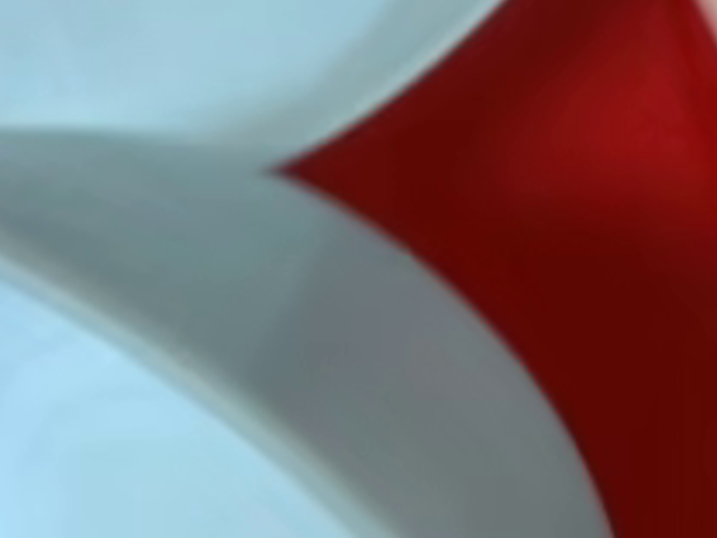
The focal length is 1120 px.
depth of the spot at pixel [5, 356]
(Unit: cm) around 13.2cm
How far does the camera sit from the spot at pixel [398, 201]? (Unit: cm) around 14.4cm
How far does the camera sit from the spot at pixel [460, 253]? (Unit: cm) around 14.2cm
